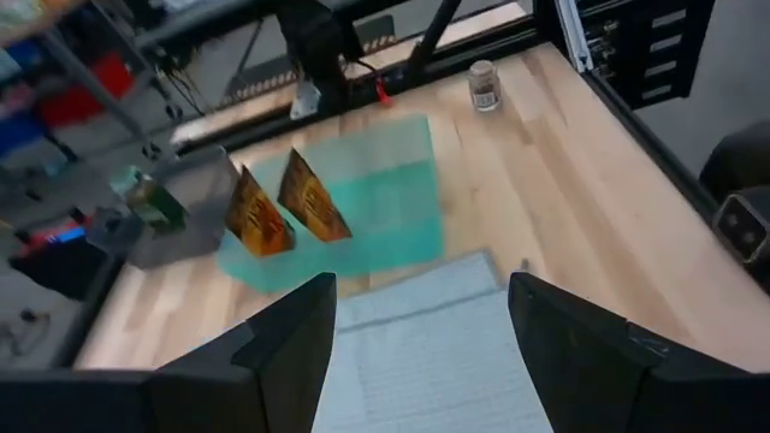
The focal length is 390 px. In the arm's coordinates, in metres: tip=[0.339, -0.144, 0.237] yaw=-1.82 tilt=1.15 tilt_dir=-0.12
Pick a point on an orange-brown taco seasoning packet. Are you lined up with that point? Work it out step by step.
Orange-brown taco seasoning packet: at (303, 196)
Where the gripper would land, going straight down: below the picture
Error right in the picture: about -0.148 m
Error up in the picture: about 0.244 m
Picture right, in the arm's axes = (cos(yaw), sin(yaw)) = (cos(-1.82), sin(-1.82)) = (-0.247, -0.969)
Picture up, in the arm's axes = (-sin(yaw), cos(yaw)) = (0.969, -0.247)
Move = error right * picture right + error up * picture up = -0.148 * (-0.247, -0.969) + 0.244 * (0.969, -0.247) = (0.273, 0.083) m
New position = tip + move = (0.339, -0.144) + (0.273, 0.083) = (0.612, -0.061) m
Length of the move = sqrt(0.273^2 + 0.083^2) = 0.285 m
Lined up (within 0.02 m)? 0.285 >= 0.02, so no
